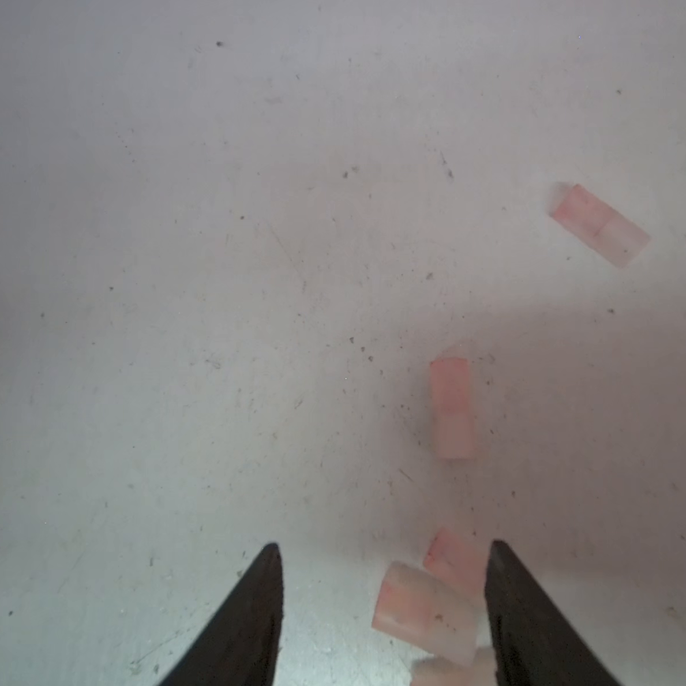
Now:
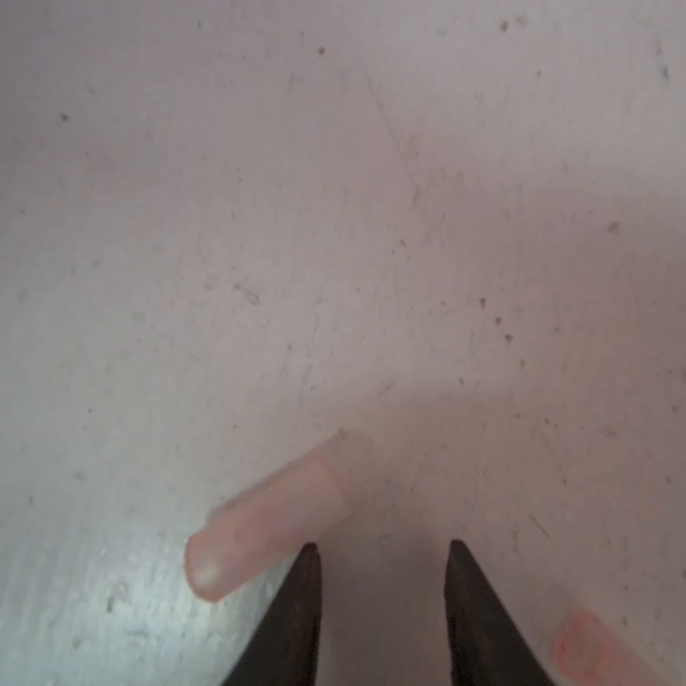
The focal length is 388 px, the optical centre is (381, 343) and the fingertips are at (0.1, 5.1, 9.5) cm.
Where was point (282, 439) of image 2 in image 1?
[240, 447]
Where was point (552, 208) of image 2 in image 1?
[388, 273]
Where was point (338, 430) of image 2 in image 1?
[272, 435]
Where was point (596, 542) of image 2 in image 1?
[446, 480]
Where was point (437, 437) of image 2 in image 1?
[333, 428]
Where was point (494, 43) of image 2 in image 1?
[340, 186]
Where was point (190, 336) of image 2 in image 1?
[184, 394]
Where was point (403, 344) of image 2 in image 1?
[306, 375]
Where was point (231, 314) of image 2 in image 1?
[205, 377]
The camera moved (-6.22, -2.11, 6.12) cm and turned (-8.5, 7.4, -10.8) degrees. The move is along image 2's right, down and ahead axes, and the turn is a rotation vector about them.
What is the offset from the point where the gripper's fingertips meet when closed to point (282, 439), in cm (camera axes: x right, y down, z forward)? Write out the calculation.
In image 1: (240, 447)
Lens distortion: small
Corrected for the turn = (240, 447) rotated by (8.5, -7.4, 10.8) degrees = (172, 358)
Disparity in x = 172 − 282 = -110 px
Pixels from centre = 172 − 381 = -209 px
Depth = (focal length × move right − pixels from centre × move ahead) ÷ disparity = (388 × (-6.22) − (-209) × 6.12) ÷ (-110) = (-2413.36 − (-1279.08)) ÷ (-110) = -1134.28 ÷ (-110) = 10.3 cm
Right of the camera ≈ -2.6 cm
Down from the camera ≈ 2.4 cm
From the fingertips = (right, down, depth) − fingertips = (-2.6, 2.4, 10.3) − (0.1, 5.1, 9.5) = (-2.7, -2.7, 0.8) cm
Between the fingers? no
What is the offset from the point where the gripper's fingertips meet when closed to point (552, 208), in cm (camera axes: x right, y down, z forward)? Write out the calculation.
In image 1: (388, 273)
Lens distortion: small
Corrected for the turn = (388, 273) rotated by (8.5, -7.4, 10.8) degrees = (356, 209)
Disparity in x = 356 − 552 = -196 px
Pixels from centre = 356 − 381 = -25 px
Depth = (focal length × move right − pixels from centre × move ahead) ÷ disparity = (388 × (-6.22) − (-25) × 6.12) ÷ (-196) = (-2413.36 − (-153)) ÷ (-196) = -2260.36 ÷ (-196) = 11.5 cm
Right of the camera ≈ 5.1 cm
Down from the camera ≈ -3.7 cm
From the fingertips = (right, down, depth) − fingertips = (5.1, -3.7, 11.5) − (0.1, 5.1, 9.5) = (5.0, -8.8, 2.0) cm
Between the fingers? no
